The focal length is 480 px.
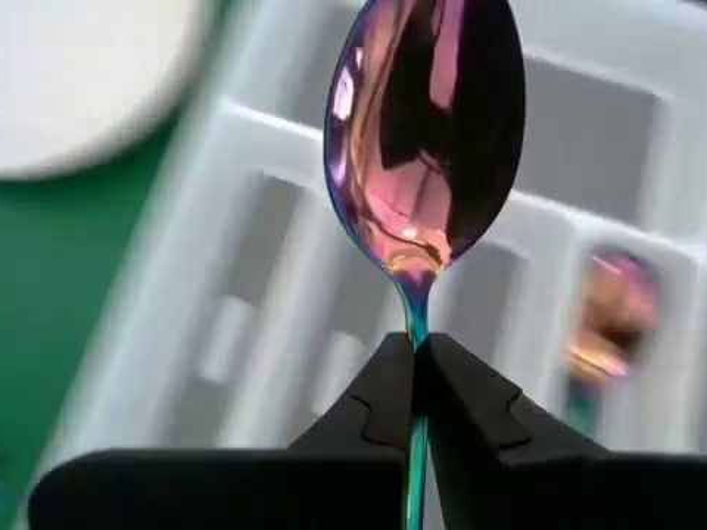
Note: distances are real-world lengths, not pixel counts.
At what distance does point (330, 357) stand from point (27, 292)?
6.27 inches

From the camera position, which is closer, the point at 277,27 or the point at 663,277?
the point at 663,277

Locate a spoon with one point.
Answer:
[423, 140]

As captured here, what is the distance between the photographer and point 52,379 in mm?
239

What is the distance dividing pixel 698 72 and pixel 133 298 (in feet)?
1.05

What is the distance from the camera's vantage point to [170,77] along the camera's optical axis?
245 mm

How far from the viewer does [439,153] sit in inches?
4.12

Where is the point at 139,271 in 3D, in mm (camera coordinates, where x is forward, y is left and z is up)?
(246, 109, -3)

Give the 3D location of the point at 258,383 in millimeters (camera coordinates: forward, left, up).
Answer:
(237, 47, -59)

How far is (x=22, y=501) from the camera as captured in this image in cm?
22.7

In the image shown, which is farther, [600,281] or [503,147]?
[600,281]

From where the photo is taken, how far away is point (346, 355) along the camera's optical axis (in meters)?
0.24

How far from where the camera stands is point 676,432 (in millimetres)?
214

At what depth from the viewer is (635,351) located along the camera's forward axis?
22.4 centimetres

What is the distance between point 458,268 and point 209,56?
0.605 feet

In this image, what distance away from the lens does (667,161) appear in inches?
10.12

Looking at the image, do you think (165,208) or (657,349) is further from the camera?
(165,208)

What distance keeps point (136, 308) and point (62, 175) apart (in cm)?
9.1
